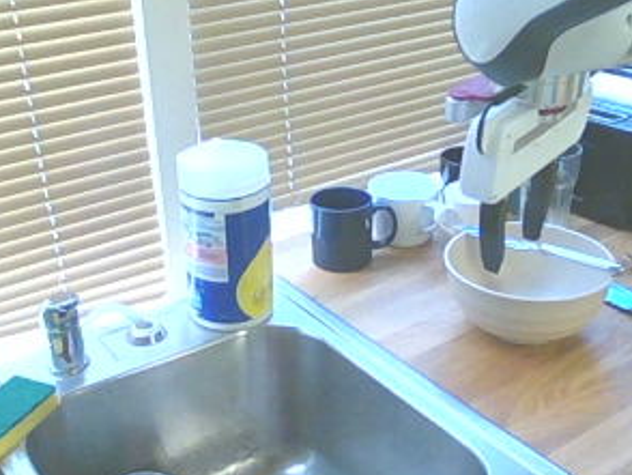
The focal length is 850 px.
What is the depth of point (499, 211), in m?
0.799
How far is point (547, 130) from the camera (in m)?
0.803
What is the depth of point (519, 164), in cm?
77.6
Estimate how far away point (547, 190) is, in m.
0.869
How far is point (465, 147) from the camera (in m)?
0.754
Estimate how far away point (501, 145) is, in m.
0.736
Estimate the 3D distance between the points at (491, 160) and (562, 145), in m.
0.144
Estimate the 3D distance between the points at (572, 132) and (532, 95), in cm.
12.6
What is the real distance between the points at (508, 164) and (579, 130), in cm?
15.5
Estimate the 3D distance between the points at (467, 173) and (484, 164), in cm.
1.9
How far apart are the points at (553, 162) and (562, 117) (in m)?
0.054
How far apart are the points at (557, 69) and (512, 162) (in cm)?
13.7
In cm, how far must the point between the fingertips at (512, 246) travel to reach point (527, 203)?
5.2
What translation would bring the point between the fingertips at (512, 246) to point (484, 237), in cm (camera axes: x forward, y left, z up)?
-4.4, 4.1, 1.0
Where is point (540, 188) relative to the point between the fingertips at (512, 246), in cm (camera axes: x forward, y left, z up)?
0.0, -2.9, 6.0
